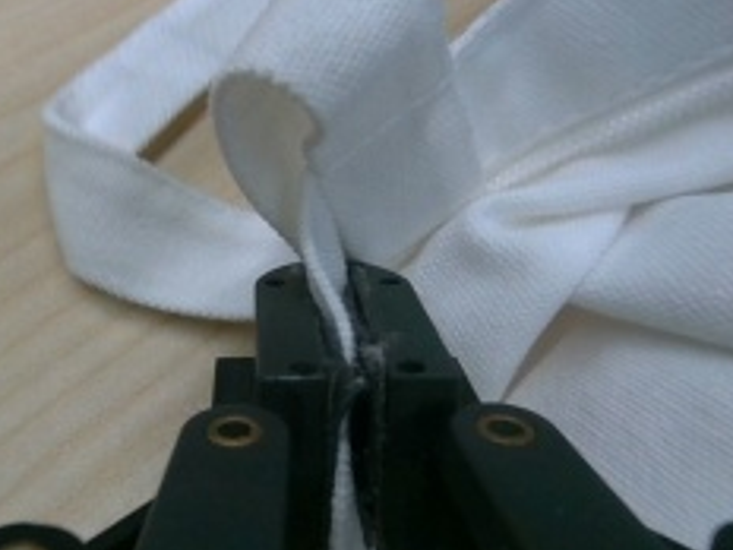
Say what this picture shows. A black gripper is holding a piece of white fabric over a light, wood-grained surface.
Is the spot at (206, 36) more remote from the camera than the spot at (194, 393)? Yes.
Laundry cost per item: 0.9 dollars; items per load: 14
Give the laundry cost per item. The laundry cost per item is 0.9 dollars.
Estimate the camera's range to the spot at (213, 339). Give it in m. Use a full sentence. The spot at (213, 339) is at a depth of 0.114 meters.
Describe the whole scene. A black gripper reaches in from the bottom of the view, with part of a white woven fabric pinched between its jaws. The fabric loops to the left and lies in folds to the right. It rests on a pale surface with a wood-like grain.
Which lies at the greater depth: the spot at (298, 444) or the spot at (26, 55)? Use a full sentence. Checking the spot at (298, 444) against the spot at (26, 55), the farther from the camera turns out to be the spot at (26, 55).
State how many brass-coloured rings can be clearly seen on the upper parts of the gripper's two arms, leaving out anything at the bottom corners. Two rings.
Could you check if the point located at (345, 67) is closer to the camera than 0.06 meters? No.
